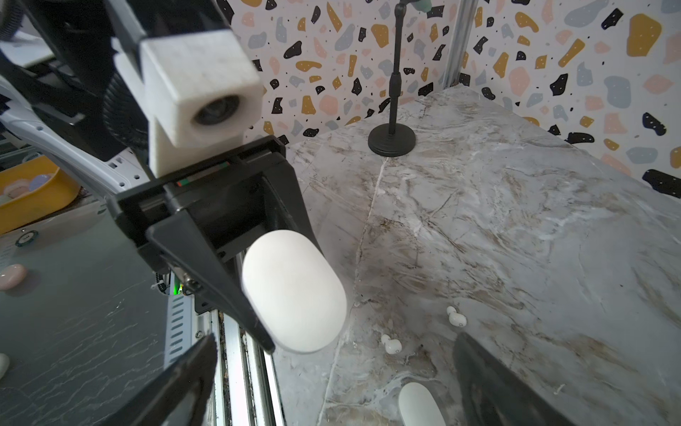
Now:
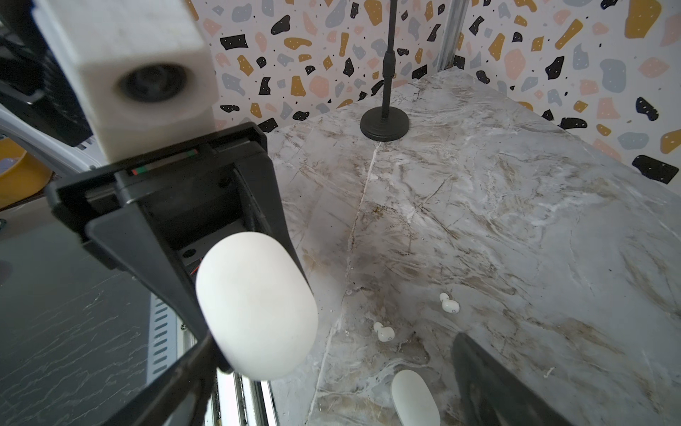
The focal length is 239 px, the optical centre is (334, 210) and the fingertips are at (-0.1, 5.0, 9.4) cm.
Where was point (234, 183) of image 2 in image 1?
[261, 190]
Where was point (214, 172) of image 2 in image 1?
[245, 180]
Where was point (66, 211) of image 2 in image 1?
[125, 220]
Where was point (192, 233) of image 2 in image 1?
[222, 237]
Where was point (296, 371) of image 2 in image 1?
[305, 381]
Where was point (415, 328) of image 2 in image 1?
[422, 341]
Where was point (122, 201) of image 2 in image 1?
[172, 209]
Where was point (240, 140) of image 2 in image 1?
[263, 152]
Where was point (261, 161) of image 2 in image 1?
[286, 168]
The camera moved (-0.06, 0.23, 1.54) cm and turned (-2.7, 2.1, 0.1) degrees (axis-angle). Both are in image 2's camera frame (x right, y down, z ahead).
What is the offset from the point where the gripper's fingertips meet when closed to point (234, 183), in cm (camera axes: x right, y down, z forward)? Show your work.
Match in image 1: (261, 190)
Lens distortion: small, but non-square pixels can throw off triangulation
Depth by eye ~ 13.8 cm
Right of the camera ~ -5.8 cm
Down from the camera ~ -1.4 cm
Offset = (right, down, depth) - fingertips = (-5.8, -1.4, 13.8) - (-0.1, 5.0, 9.4) = (-5.7, -6.4, 4.4) cm
Would the fingertips close on that exact spot? no
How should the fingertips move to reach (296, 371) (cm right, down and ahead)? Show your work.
Match in image 1: (305, 381)
Lens distortion: small
Corrected for the turn = (305, 381) rotated by (2.7, -2.1, -0.1) degrees = (297, 365)
Disparity in y = 365 - 371 = -6 px, too small to triangulate
Depth by eye ~ 30.1 cm
Right of the camera ~ -4.8 cm
Down from the camera ~ 19.0 cm
Offset = (right, down, depth) - fingertips = (-4.8, 19.0, 30.1) - (-0.1, 5.0, 9.4) = (-4.7, 14.0, 20.7) cm
Would the fingertips close on that exact spot? no
